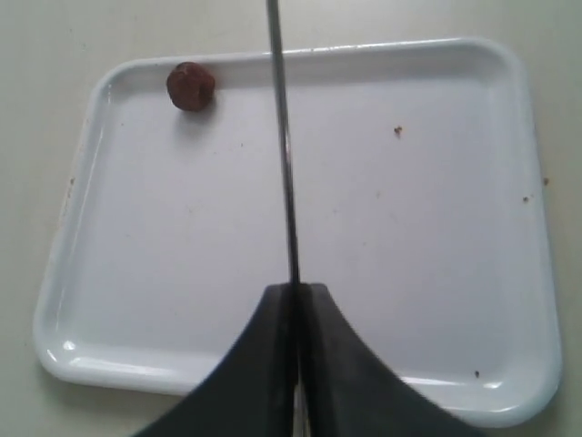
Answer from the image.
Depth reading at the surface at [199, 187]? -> ~260 mm
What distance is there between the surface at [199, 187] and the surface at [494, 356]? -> ~172 mm
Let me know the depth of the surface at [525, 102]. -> ~232 mm
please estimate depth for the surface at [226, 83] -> ~281 mm
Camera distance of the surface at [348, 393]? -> ~69 mm
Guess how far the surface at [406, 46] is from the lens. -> ~257 mm
